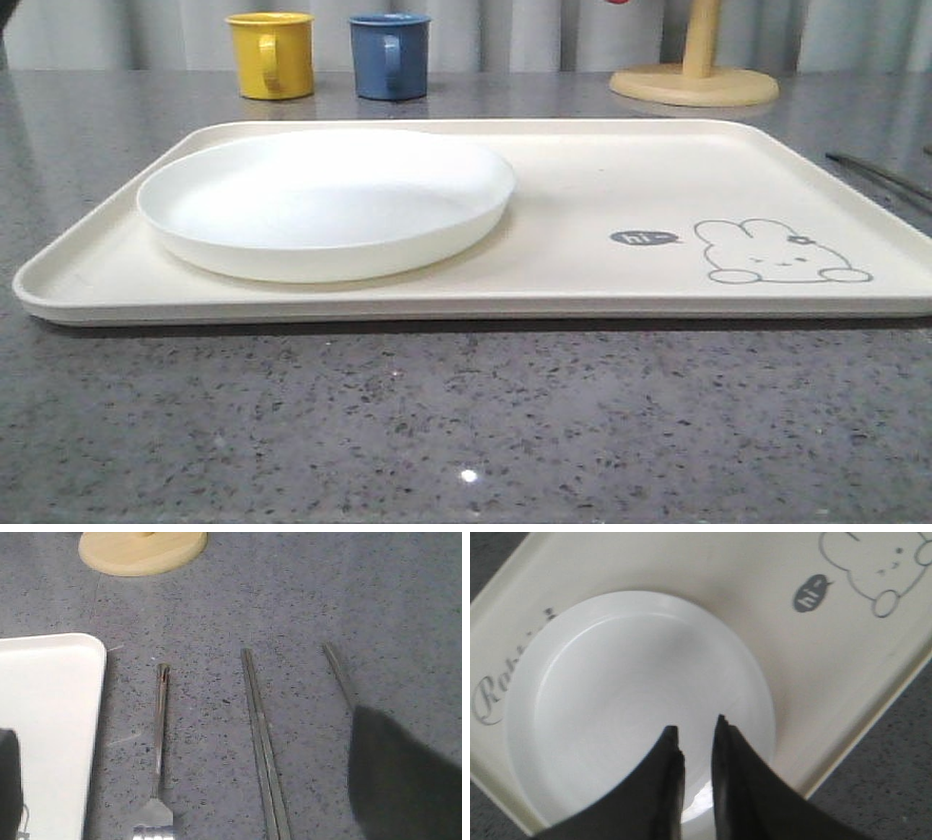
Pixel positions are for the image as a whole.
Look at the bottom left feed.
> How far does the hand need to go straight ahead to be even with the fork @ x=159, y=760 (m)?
0.207 metres
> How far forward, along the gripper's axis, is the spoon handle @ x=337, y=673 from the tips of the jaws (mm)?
275 millimetres
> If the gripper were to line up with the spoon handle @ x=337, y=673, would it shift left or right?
Right
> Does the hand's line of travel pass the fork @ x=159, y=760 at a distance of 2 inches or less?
No
